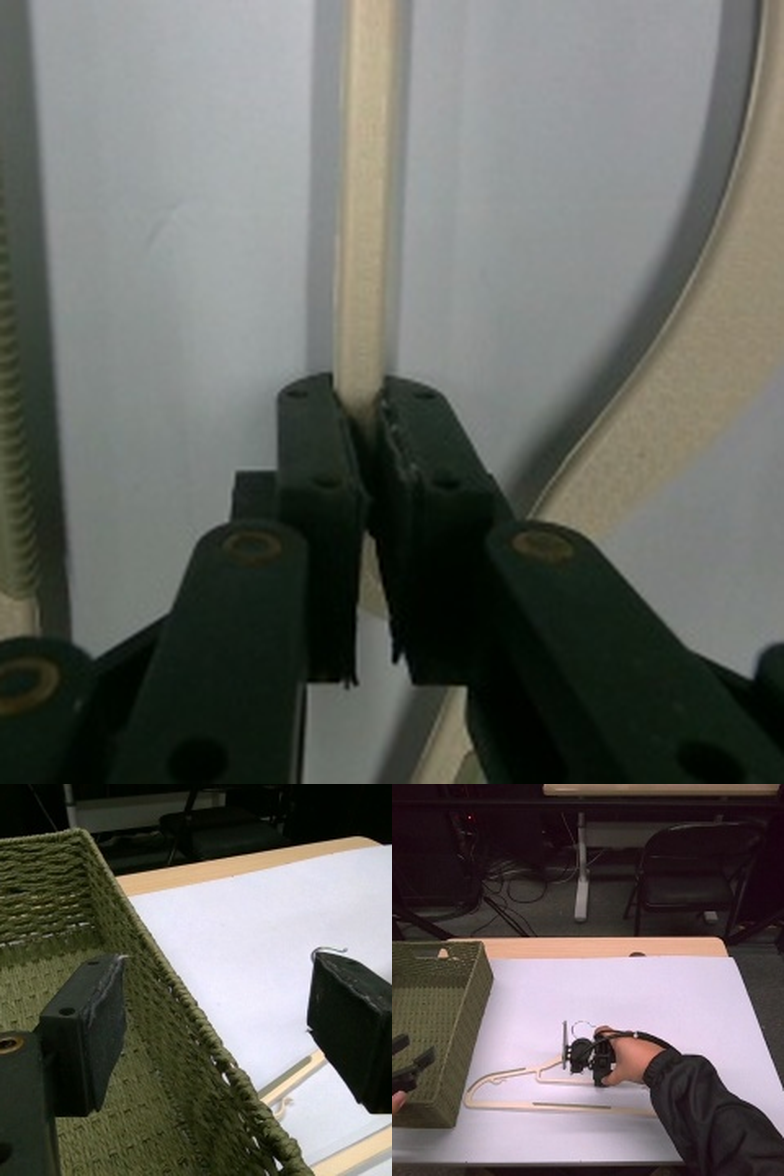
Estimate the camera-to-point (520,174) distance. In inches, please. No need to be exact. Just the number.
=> 4
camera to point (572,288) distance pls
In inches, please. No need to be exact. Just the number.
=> 4
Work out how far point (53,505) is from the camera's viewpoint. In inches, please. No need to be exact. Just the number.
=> 4
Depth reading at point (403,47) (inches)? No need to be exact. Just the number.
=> 4
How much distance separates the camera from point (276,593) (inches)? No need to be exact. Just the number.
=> 2
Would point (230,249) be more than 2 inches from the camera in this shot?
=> yes
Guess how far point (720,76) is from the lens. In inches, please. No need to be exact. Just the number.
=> 4
